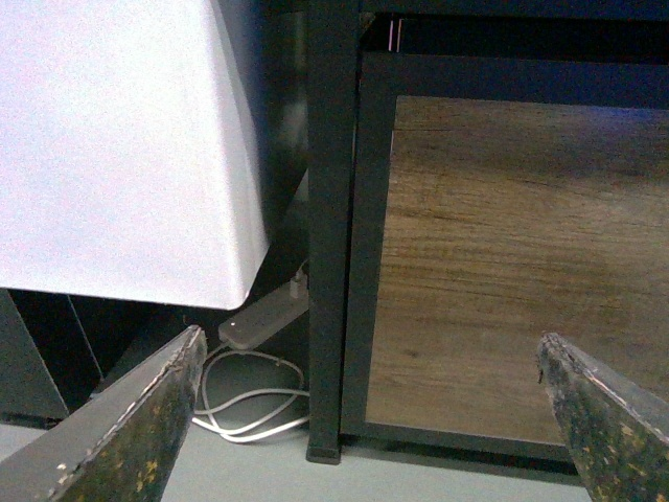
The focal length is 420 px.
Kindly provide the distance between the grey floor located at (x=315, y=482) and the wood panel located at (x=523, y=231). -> approximately 44.8 centimeters
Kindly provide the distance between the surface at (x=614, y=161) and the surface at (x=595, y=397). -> approximately 31.6 centimeters
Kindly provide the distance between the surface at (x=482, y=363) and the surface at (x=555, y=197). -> approximately 20.6 centimeters
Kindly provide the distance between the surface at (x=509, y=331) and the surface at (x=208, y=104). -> approximately 35.5 centimeters
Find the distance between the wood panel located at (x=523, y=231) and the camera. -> approximately 36.7 centimeters
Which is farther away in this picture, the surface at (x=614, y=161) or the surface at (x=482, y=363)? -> the surface at (x=482, y=363)
